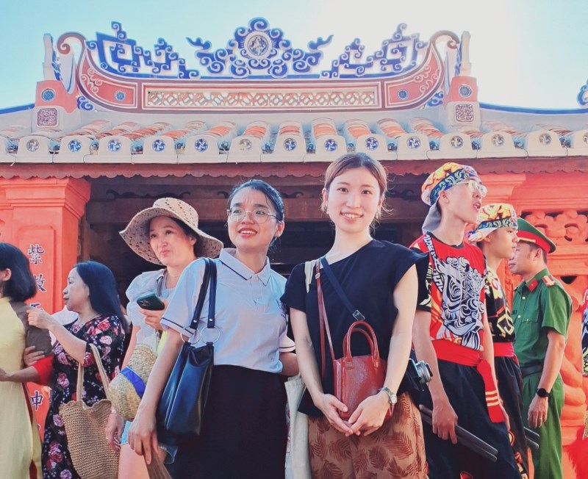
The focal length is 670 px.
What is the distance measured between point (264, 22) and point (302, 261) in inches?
101

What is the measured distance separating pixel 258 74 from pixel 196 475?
4.81 meters

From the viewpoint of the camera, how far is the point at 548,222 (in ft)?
16.5

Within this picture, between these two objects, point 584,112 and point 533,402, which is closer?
point 533,402

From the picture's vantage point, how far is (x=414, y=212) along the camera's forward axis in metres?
5.60

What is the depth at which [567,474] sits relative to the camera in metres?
4.67

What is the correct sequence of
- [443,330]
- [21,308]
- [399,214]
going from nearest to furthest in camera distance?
[443,330] < [21,308] < [399,214]

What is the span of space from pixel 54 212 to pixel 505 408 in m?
3.35

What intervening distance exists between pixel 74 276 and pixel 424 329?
194 cm

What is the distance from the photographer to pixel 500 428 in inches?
106

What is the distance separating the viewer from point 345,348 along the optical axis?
206 cm

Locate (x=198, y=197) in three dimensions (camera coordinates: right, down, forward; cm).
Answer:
(-80, -36, 562)

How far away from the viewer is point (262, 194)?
2469 mm

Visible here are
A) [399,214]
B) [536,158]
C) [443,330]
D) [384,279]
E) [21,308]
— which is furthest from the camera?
[399,214]

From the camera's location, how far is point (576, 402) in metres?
4.70

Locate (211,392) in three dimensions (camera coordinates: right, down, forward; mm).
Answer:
(-272, 504, 2193)

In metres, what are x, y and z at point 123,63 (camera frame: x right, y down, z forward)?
(-1.61, -1.67, 6.32)

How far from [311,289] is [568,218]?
11.2 ft

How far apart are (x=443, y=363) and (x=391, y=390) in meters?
0.81

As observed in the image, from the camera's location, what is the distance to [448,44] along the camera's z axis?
6.31 metres

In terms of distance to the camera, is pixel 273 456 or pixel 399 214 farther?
pixel 399 214

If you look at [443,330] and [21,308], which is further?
[21,308]

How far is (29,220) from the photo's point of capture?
15.7 feet
